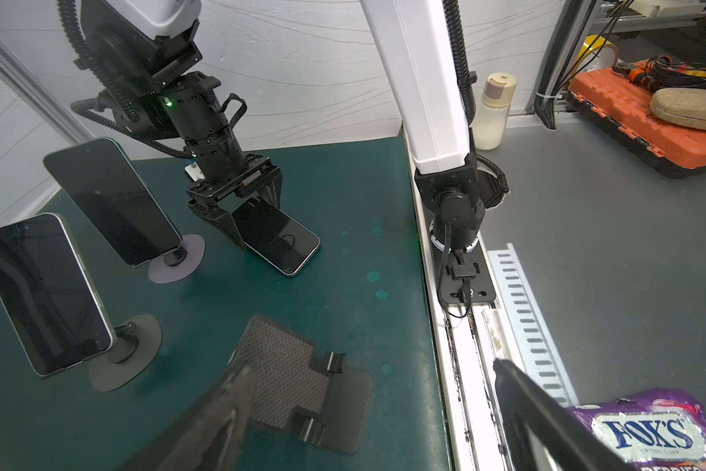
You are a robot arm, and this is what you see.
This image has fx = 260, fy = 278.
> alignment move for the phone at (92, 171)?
Needs 32.2 cm left and 0.6 cm up to point at the phone at (92, 171).
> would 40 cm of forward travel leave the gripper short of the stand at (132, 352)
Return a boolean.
False
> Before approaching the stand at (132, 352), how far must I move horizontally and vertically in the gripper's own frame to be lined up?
To line the gripper up with the stand at (132, 352) in its own frame, it should move 30.0 cm left and 19.0 cm down.
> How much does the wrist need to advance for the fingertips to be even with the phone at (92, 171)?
That'd be 23.6 cm.
